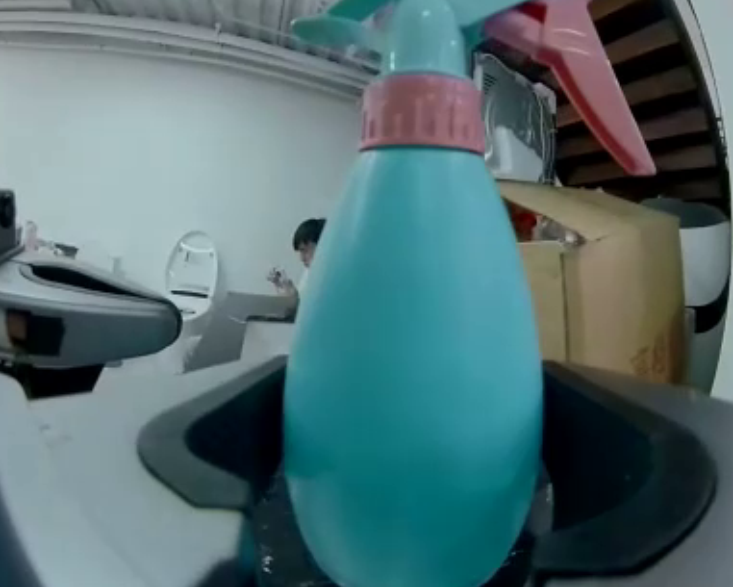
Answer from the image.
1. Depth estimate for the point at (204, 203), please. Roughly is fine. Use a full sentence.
Measured from the camera, the point at (204, 203) is 2.3 m away.
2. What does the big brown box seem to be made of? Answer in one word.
Cardboard
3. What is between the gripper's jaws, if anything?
A teal spray bottle
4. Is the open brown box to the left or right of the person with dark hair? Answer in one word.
Right
